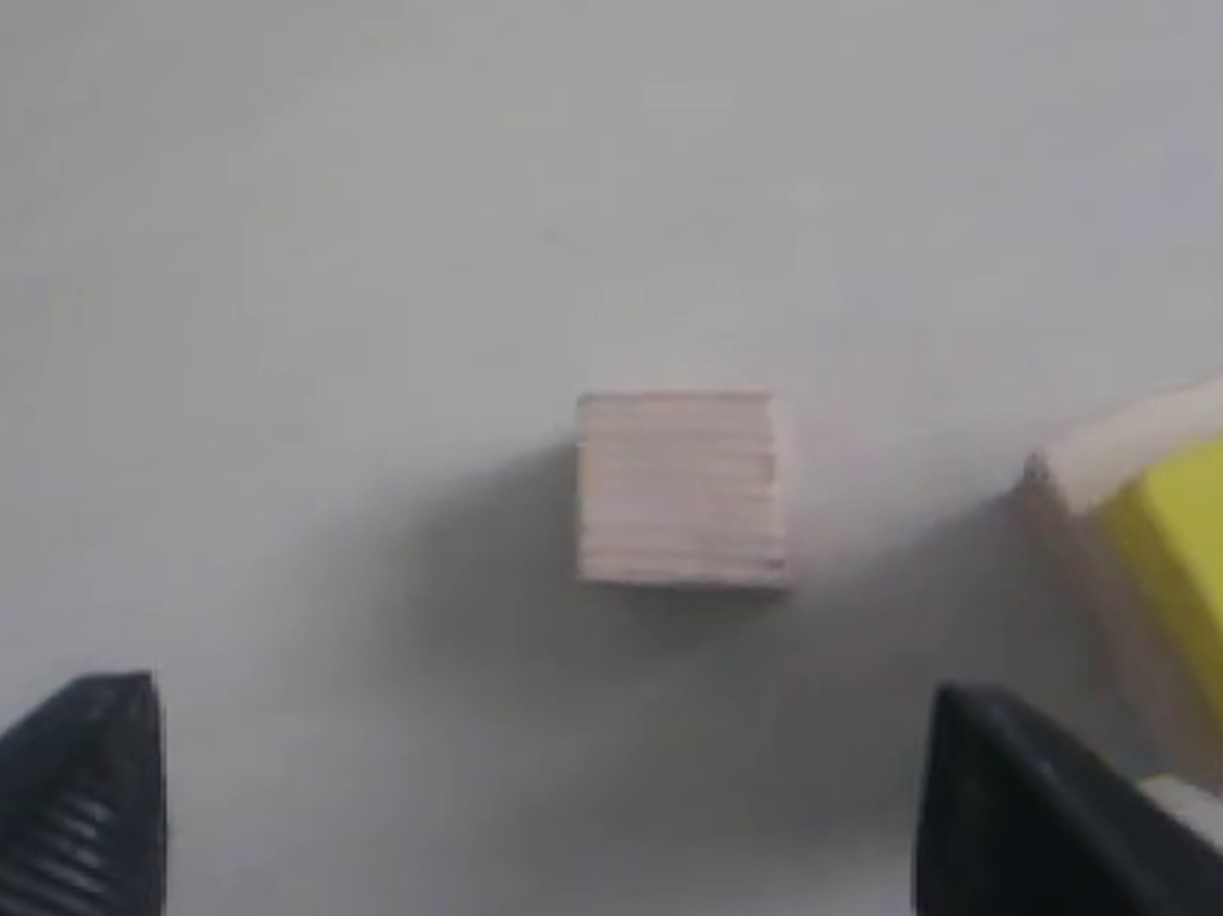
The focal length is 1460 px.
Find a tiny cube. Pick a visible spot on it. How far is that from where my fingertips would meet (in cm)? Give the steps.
Where the fingertips would meet: at (561, 787), depth ≈ 12.0 cm
Tiny cube: at (682, 510), depth ≈ 35.8 cm
Ahead = object depth − fingertip depth = 35.8 − 12.0 = 23.8 cm
Right of the fingertips ≈ 3.3 cm
Down from the fingertips ≈ -0.4 cm
Total distance = √(ahead² + right² + down²) = √(23.8² + 3.3² + (-0.4)²) = 24.0 cm
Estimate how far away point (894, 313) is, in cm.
40.3
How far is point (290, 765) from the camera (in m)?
0.421
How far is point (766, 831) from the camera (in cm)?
38.5
